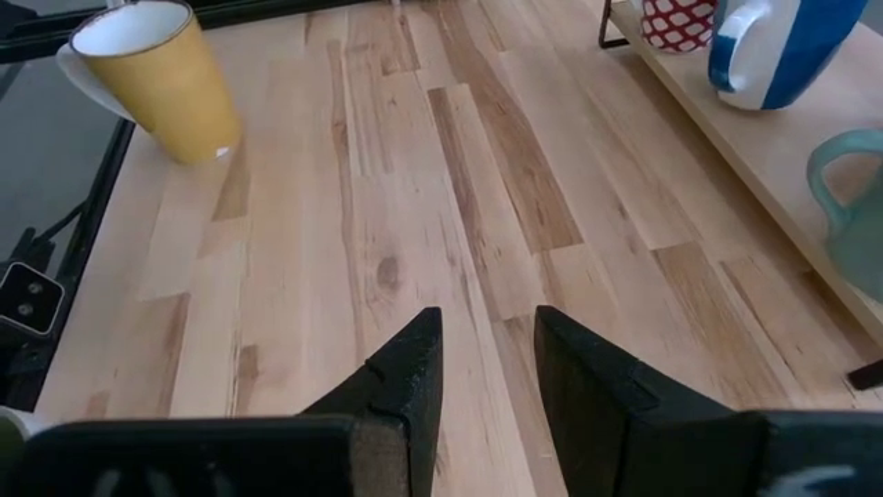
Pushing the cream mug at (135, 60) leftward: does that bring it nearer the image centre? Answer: No.
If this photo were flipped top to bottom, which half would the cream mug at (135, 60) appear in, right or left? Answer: Left.
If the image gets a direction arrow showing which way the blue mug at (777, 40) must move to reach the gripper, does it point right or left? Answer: Left.
